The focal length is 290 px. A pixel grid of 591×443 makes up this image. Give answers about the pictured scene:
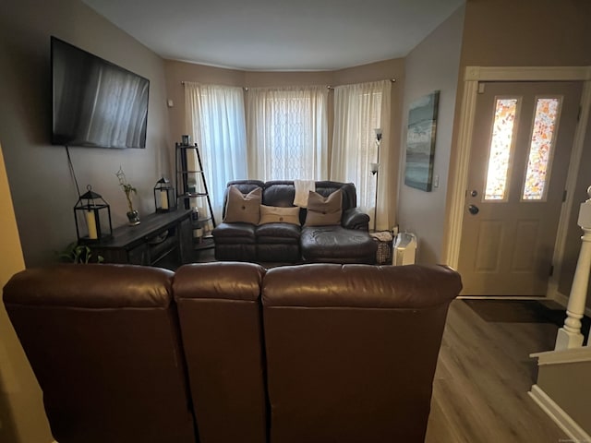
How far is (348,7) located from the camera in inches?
100.0

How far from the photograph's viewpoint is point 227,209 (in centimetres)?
394

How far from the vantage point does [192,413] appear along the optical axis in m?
1.22

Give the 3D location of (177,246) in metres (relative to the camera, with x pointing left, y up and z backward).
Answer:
(1.35, -0.29, -3.32)

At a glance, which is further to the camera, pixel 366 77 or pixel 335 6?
pixel 366 77

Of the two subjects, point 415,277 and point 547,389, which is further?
point 547,389

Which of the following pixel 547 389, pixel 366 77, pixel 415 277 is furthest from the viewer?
pixel 366 77

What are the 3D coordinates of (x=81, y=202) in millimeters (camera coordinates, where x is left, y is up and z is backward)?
(1771, 157, -2400)

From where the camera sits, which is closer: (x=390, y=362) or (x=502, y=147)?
(x=390, y=362)

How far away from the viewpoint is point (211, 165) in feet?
14.5

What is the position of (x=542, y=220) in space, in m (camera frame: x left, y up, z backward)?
(-2.31, 0.01, -2.71)

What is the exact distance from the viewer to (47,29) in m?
2.04

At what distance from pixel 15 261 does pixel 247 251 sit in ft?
8.41

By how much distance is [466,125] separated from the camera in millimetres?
2602

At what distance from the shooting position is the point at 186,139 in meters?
3.91

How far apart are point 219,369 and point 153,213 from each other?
2861 millimetres

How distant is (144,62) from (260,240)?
8.26 ft

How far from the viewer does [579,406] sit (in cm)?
151

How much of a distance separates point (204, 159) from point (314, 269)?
375cm

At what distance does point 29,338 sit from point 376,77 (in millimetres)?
4476

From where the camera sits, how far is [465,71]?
251 cm

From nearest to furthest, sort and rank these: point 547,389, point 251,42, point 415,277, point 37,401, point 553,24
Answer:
point 415,277, point 37,401, point 547,389, point 553,24, point 251,42

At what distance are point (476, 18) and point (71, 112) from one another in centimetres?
330
